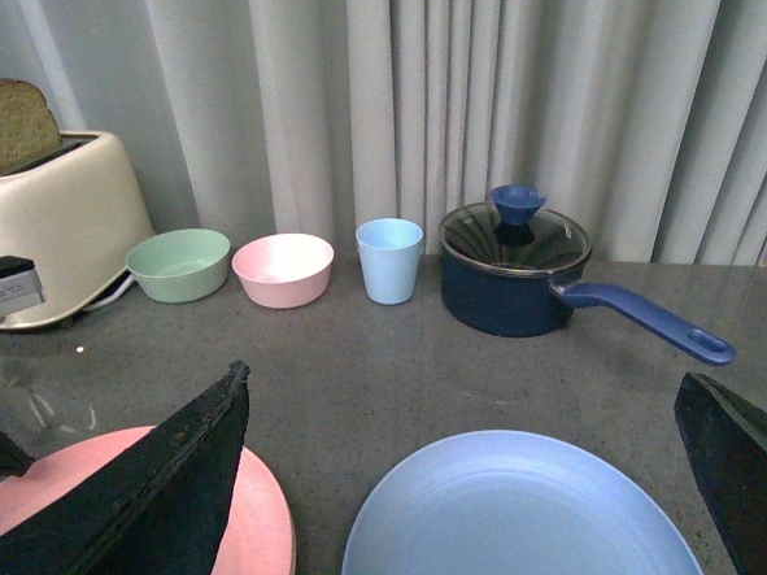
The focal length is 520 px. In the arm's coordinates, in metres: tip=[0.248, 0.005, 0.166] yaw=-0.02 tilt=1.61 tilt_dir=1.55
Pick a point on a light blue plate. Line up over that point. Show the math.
Light blue plate: at (519, 512)
Going straight down, the gripper lands: below the image
Error right in the image ≈ 0.062 m
Error up in the image ≈ 0.169 m
Image right, in the arm's axes = (cos(yaw), sin(yaw)) = (cos(-0.02), sin(-0.02)) = (1.000, -0.020)
Image up, in the arm's axes = (-sin(yaw), cos(yaw)) = (0.020, 1.000)
Move = error right × image right + error up × image up = 0.062 × (1.000, -0.020) + 0.169 × (0.020, 1.000) = (0.065, 0.168) m
Goal = tip + move = (0.248, 0.005) + (0.065, 0.168) = (0.313, 0.173) m
Length of the move = √(0.065² + 0.168²) = 0.180 m
Lined up already (within 0.02 m)? 0.180 ≥ 0.02, so no
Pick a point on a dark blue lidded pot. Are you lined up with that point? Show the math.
Dark blue lidded pot: at (511, 273)
Going straight down, the gripper lands: below the image
Error right in the image ≈ 0.081 m
Error up in the image ≈ 0.368 m
Image right, in the arm's axes = (cos(yaw), sin(yaw)) = (cos(-0.02), sin(-0.02)) = (1.000, -0.020)
Image up, in the arm's axes = (-sin(yaw), cos(yaw)) = (0.020, 1.000)
Move = error right × image right + error up × image up = 0.081 × (1.000, -0.020) + 0.368 × (0.020, 1.000) = (0.088, 0.366) m
Goal = tip + move = (0.248, 0.005) + (0.088, 0.366) = (0.336, 0.371) m
Length of the move = √(0.088² + 0.366²) = 0.376 m
Lined up (within 0.02 m)? 0.376 ≥ 0.02, so no
